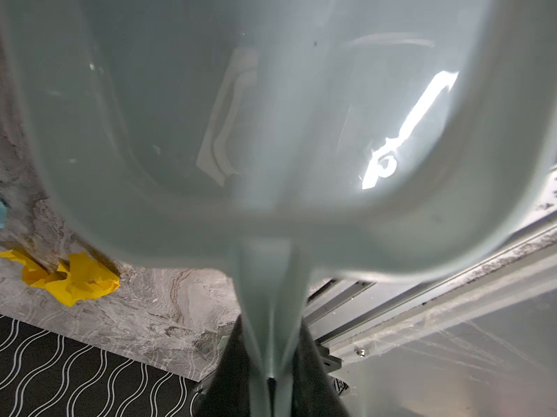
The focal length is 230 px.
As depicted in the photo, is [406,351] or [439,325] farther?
[406,351]

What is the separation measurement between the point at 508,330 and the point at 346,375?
0.171 metres

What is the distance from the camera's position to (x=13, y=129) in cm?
12.8

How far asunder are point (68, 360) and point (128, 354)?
0.139m

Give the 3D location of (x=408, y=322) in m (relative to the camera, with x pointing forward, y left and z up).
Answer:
(0.182, -0.097, -0.079)

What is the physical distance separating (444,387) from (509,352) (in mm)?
97

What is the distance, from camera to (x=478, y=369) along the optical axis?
0.699 ft

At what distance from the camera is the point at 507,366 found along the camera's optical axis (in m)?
0.200

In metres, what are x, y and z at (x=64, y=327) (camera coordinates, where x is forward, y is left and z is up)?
(0.378, 0.343, -0.179)

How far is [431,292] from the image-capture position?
0.160 metres

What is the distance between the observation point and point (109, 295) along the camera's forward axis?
261 mm

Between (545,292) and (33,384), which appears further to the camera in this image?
(33,384)

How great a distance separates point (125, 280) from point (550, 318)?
326 mm

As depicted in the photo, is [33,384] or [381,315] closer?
[381,315]

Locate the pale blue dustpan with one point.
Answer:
(234, 126)

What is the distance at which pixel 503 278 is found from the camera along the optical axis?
13.5 cm

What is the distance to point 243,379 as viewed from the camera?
57 mm

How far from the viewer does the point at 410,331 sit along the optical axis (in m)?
0.190
